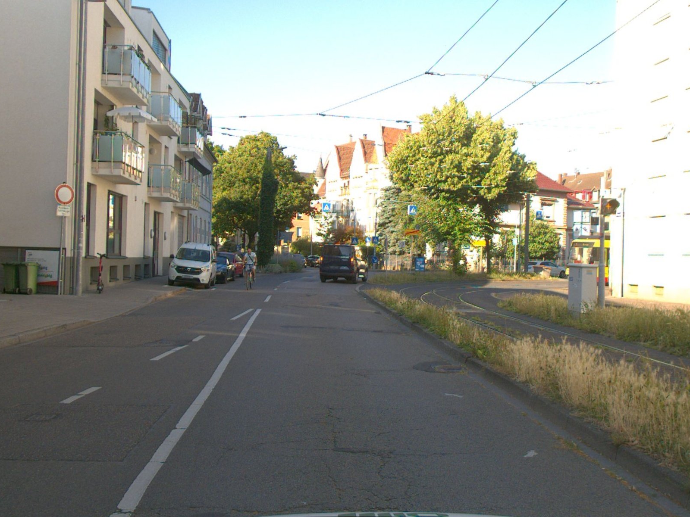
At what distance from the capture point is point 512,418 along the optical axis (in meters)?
6.78

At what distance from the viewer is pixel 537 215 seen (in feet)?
215

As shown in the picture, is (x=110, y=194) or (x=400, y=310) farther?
(x=110, y=194)

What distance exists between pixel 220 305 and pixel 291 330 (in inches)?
270

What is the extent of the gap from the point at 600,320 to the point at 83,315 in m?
12.2

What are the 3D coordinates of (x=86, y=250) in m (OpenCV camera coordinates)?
(-8.57, -0.25, 23.24)

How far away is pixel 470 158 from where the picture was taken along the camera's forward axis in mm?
46172

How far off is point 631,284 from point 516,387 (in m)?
24.2

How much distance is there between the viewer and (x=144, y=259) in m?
31.5

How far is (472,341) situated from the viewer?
1062 centimetres

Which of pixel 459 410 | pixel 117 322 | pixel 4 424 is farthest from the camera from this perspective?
pixel 117 322

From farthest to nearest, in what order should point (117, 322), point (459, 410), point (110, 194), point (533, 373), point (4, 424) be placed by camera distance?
point (110, 194) > point (117, 322) > point (533, 373) > point (459, 410) > point (4, 424)

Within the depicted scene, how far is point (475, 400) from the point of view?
780cm

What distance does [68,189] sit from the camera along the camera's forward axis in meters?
21.0

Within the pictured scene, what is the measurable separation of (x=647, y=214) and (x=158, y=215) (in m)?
23.2

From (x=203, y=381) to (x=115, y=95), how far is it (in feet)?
63.6

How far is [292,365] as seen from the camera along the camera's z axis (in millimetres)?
9958

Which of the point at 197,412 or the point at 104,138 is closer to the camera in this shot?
the point at 197,412

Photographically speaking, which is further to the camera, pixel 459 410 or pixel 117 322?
pixel 117 322

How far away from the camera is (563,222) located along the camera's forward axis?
75354 millimetres

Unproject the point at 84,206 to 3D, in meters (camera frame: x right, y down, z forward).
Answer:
(-8.43, -1.61, 22.71)

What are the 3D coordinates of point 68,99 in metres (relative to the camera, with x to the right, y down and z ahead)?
(-8.33, -4.57, 21.11)

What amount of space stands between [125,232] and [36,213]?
7.06m
